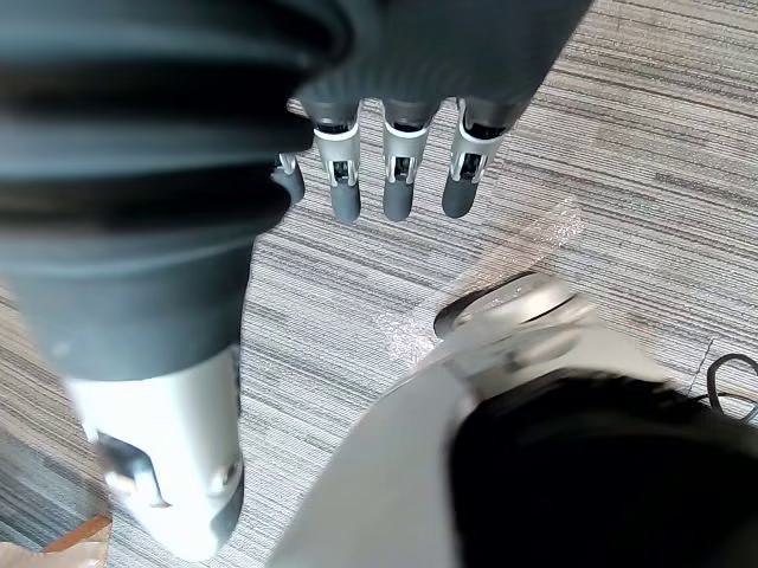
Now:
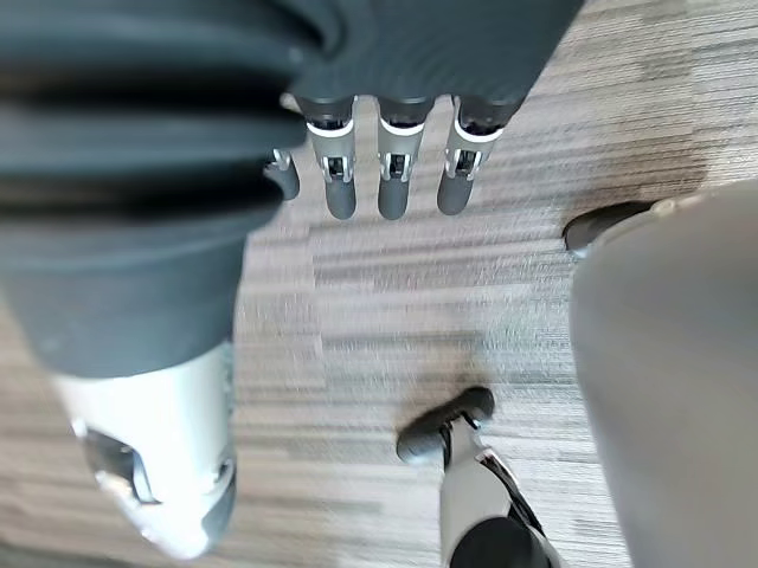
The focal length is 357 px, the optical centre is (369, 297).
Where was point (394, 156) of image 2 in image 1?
on the gripper
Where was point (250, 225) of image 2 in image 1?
on the gripper
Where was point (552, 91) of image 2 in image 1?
[428, 139]
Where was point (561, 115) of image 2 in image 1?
[429, 162]
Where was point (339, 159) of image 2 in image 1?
on the gripper
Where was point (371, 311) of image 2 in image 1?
hidden
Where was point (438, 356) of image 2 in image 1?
[273, 326]
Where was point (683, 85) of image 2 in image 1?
[530, 175]
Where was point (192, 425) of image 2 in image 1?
on the gripper
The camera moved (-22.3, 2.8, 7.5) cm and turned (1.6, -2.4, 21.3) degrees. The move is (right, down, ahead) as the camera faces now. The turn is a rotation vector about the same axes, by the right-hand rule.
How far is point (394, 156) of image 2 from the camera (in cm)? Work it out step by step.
Same point in image 1: it moves with the camera, so can't triangulate
Depth ≈ 15.2 cm
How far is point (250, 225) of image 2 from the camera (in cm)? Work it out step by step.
Same point in image 1: it moves with the camera, so can't triangulate
Depth ≈ 6.5 cm
